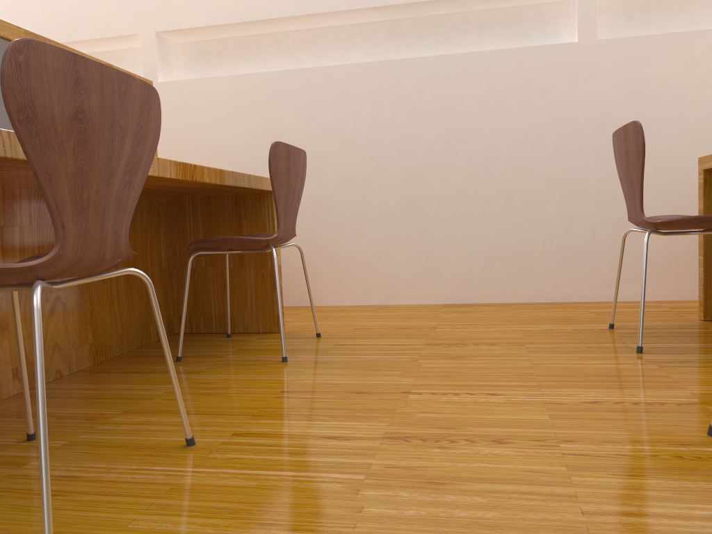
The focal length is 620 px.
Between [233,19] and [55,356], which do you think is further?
[233,19]

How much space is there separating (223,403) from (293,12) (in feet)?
7.45

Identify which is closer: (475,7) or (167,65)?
(475,7)

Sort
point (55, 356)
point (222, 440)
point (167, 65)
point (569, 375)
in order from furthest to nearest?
point (167, 65) → point (55, 356) → point (569, 375) → point (222, 440)

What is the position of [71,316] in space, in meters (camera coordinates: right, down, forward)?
(-0.87, 0.15, 1.89)

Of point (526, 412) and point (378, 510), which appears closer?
point (378, 510)

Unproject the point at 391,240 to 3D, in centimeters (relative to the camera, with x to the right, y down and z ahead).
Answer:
(18, -13, 309)

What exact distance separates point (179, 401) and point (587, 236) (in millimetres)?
2267

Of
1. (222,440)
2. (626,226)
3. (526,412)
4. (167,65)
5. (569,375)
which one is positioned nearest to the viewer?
(222,440)

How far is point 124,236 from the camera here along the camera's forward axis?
107cm

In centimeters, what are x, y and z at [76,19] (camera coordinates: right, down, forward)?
(-151, -134, 333)

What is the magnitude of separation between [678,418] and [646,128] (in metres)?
1.94

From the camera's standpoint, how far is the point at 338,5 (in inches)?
120

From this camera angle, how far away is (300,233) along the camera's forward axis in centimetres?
318

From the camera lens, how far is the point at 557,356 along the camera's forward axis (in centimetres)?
183

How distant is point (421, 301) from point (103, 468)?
2127 millimetres

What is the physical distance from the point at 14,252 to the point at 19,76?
1014 millimetres

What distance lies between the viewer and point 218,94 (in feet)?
10.5

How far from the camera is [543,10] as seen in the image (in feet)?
10.1

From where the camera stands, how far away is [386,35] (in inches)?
127

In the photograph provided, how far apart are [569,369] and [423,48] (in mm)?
2087

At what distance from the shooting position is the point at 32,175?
4.49 feet

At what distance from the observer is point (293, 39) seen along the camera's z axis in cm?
333
